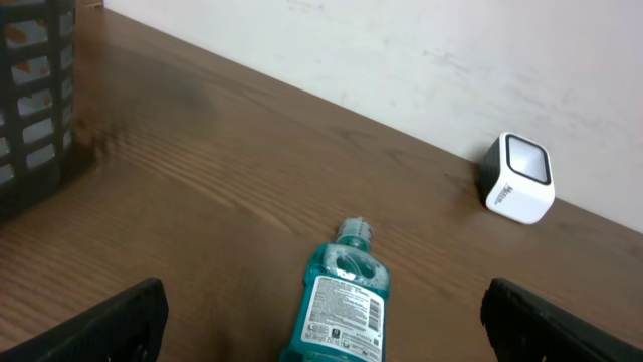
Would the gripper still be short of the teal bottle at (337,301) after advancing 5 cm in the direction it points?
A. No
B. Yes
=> B
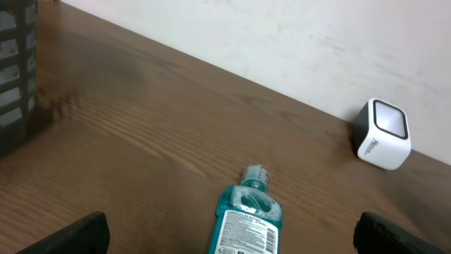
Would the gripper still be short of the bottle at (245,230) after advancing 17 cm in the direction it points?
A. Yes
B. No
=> B
